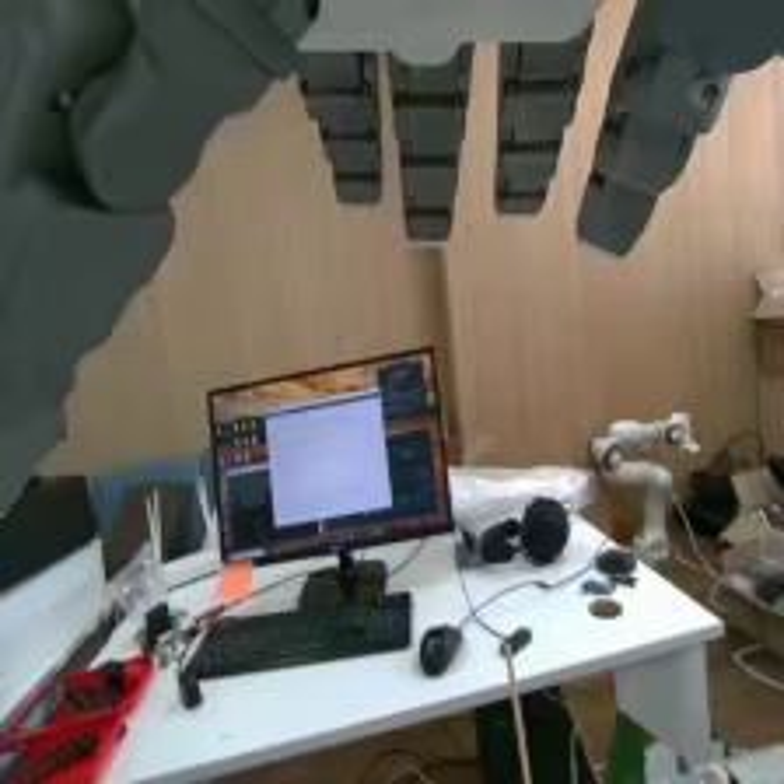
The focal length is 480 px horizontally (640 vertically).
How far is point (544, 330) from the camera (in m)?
2.547
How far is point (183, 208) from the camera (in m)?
2.521
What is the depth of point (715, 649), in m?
1.926
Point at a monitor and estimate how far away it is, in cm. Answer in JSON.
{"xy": [327, 460], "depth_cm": 107.7}
